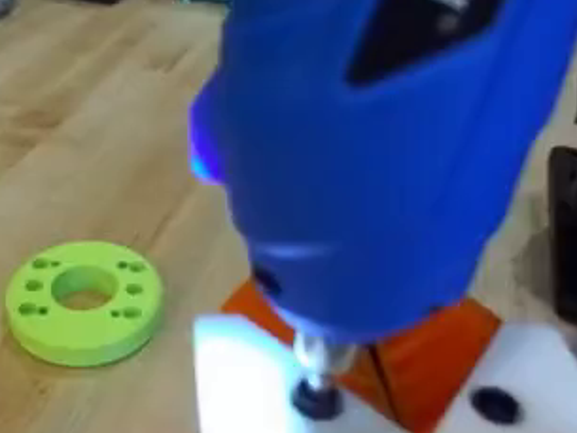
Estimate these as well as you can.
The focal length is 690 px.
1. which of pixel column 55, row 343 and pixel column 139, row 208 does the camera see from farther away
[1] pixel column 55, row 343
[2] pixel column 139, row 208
2
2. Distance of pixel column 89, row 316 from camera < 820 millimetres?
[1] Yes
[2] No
1
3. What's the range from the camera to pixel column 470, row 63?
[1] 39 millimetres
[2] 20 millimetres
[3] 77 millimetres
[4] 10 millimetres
3
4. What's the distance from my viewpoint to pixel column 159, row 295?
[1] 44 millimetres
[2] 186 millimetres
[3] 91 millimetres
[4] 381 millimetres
4
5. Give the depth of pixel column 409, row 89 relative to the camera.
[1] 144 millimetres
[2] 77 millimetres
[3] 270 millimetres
2
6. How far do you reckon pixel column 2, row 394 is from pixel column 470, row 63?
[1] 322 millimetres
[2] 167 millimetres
1
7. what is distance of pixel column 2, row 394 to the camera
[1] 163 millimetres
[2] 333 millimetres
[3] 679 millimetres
2
